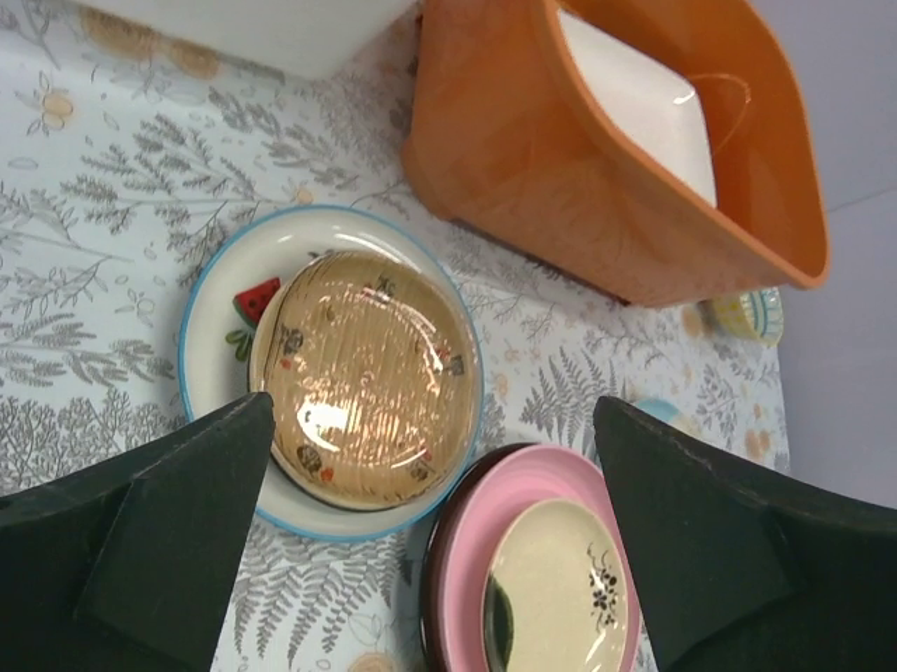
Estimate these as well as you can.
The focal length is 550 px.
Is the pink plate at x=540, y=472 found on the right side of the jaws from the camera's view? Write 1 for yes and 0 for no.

1

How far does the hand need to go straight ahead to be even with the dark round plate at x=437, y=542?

3.6 cm

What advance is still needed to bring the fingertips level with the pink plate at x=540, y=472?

10.1 cm

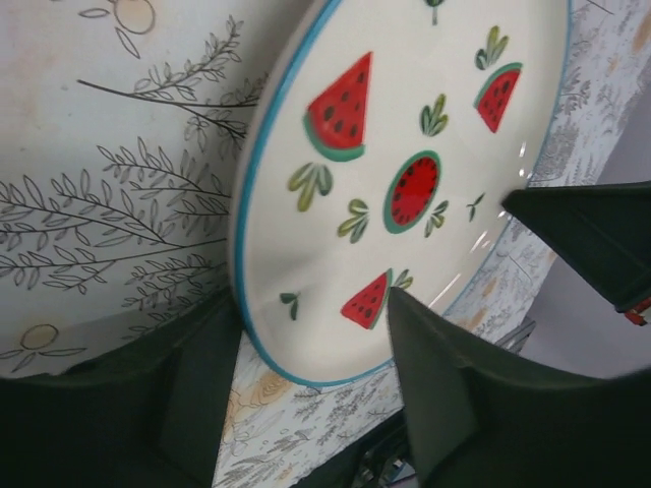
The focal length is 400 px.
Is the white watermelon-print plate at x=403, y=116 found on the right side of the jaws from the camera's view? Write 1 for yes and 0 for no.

1

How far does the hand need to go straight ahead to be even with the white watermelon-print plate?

5.9 cm

